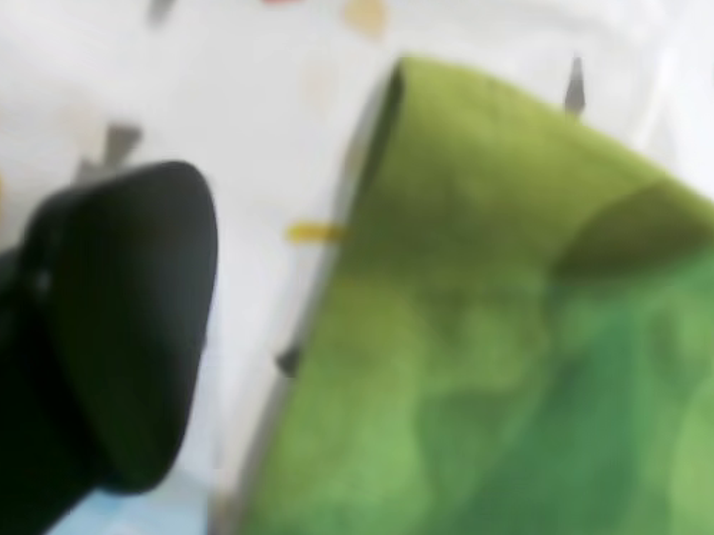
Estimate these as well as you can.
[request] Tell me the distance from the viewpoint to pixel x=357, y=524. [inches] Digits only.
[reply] 5.2
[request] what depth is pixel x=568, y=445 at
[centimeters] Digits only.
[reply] 13.1
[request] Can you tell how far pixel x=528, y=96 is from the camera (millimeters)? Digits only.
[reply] 123
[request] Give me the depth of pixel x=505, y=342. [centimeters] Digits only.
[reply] 12.8
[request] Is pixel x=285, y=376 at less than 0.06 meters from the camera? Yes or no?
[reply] no
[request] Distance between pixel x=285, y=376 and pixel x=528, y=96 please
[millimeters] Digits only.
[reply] 59
